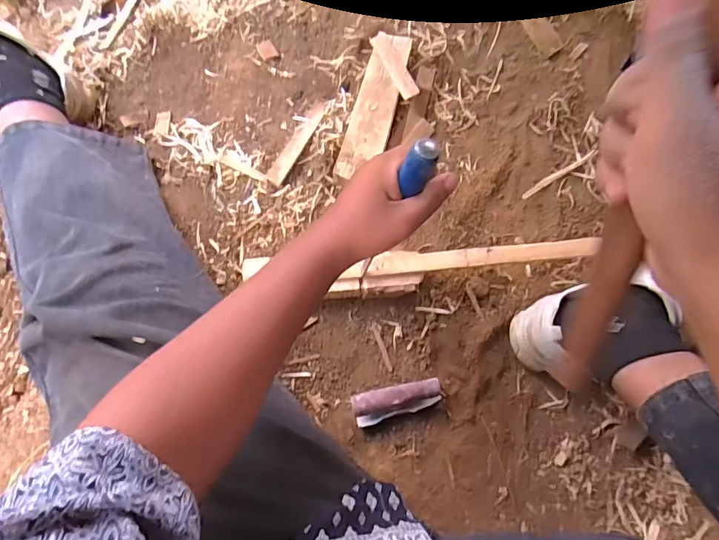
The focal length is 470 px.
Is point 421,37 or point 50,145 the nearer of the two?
point 50,145

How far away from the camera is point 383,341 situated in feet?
1.883

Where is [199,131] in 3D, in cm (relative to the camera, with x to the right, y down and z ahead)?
(-24.5, -21.1, 72.1)

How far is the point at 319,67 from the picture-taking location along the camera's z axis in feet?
2.359

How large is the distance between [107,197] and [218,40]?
395mm

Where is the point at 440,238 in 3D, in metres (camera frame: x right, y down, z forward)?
(0.106, -0.041, 0.620)

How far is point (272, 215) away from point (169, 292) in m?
0.202

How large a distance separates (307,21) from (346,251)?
1.716 ft

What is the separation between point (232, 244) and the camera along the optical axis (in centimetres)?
61.4

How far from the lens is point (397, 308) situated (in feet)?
1.933

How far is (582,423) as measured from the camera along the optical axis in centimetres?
56.5

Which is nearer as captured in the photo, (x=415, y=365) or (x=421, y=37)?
(x=415, y=365)

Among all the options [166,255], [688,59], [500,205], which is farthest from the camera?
[500,205]

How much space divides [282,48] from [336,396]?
0.541 metres

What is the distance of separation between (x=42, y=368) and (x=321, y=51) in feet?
1.861

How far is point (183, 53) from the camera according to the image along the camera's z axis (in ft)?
2.665

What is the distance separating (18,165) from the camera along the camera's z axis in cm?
55.0

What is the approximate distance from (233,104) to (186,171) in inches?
5.21

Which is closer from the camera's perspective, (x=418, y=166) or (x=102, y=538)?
(x=102, y=538)

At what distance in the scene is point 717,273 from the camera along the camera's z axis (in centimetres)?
18.9

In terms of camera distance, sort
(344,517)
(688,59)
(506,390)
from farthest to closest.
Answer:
(506,390) → (344,517) → (688,59)

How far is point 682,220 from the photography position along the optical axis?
0.627 feet

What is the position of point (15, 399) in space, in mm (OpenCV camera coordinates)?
(-386, 145, 530)
